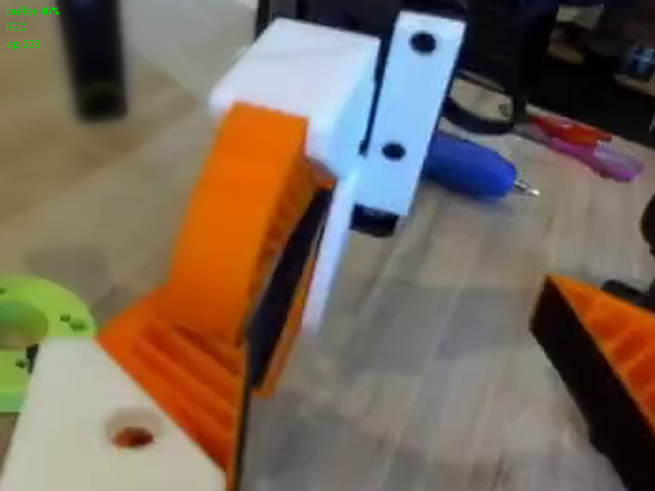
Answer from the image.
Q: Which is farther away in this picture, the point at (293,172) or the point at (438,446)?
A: The point at (438,446).
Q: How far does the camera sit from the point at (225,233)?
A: 14.1 cm.
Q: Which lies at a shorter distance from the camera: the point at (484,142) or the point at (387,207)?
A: The point at (387,207).
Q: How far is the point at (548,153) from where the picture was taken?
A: 81.1 cm.
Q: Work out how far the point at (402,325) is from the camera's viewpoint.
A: 47.1 cm.
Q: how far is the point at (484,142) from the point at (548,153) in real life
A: 7.6 cm.
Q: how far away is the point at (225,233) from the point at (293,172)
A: 2.6 cm.
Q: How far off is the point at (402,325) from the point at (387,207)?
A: 23.5 cm.
